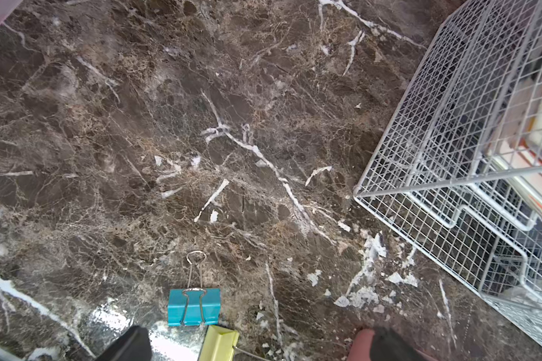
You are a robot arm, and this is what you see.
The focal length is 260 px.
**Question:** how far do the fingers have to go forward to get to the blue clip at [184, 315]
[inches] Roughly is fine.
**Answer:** Close to 4in.

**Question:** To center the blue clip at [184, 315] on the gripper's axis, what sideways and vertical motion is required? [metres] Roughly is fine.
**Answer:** Go 0.07m left and 0.13m down.

